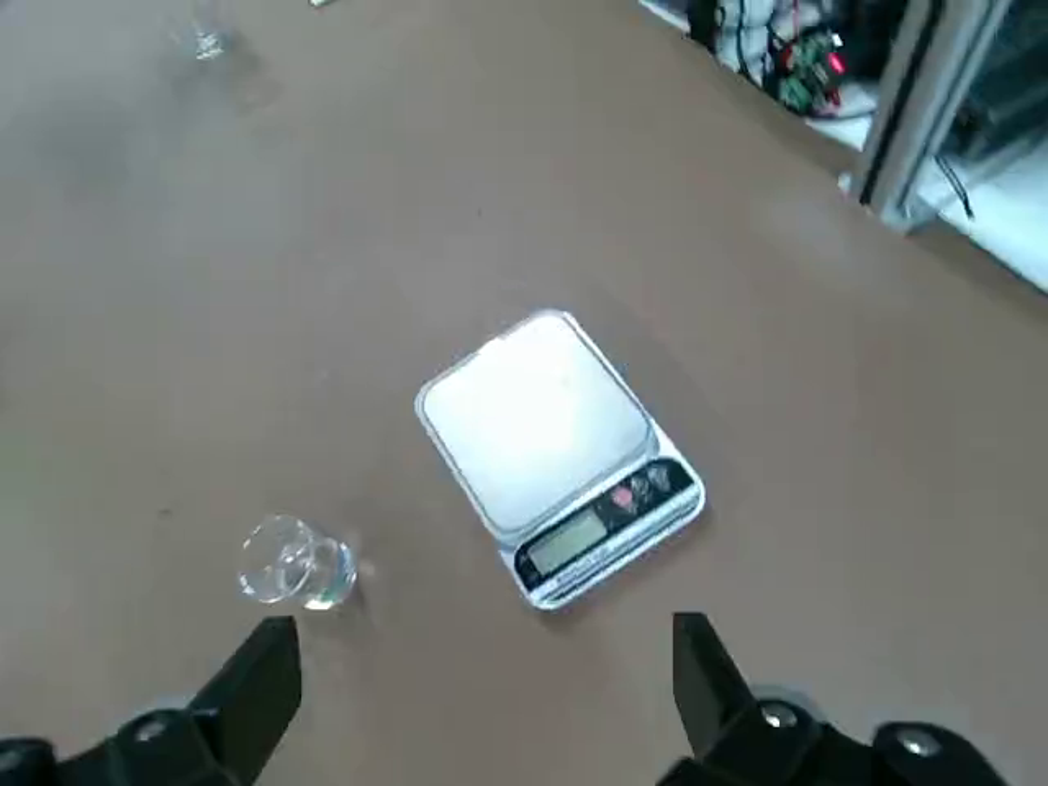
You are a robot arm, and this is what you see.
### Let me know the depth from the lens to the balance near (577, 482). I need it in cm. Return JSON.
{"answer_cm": 44.2}

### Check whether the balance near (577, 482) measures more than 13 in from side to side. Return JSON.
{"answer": false}

